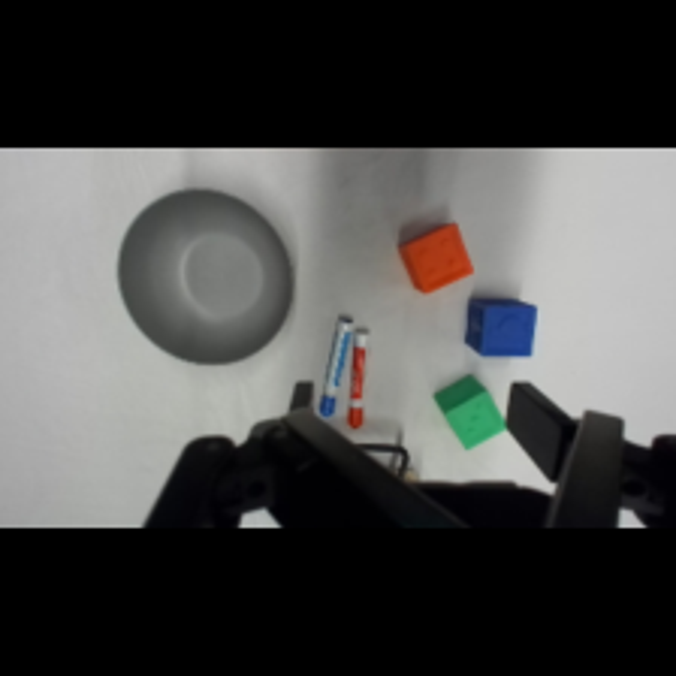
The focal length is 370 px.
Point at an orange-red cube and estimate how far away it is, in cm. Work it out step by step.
Position in the image: (436, 258)
Opposite edges: (410, 273), (464, 246)
Size in pixels = √((464 − 410)² + (273 − 246)²) = 60 px
Real size ≈ 5.9 cm
Distance from the camera = focal length × real size / size in pixels = 370 × 5.9 / 60 = 36.4 cm
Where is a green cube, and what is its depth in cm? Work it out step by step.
Position in the image: (469, 411)
Opposite edges: (453, 382), (487, 439)
Size in pixels = √((487 − 453)² + (439 − 382)²) = 66 px
Real size ≈ 7.4 cm
Distance from the camera = focal length × real size / size in pixels = 370 × 7.4 / 66 = 41.5 cm
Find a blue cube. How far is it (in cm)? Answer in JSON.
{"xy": [499, 324], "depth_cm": 38.1}
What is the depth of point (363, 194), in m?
0.40
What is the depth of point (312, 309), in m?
0.43
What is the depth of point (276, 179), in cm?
39.8
